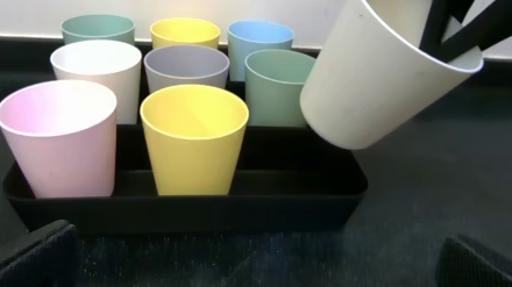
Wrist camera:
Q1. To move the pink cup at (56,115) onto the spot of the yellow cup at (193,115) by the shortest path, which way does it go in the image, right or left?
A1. right

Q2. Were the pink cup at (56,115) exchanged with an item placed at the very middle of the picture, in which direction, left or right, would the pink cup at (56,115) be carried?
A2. right

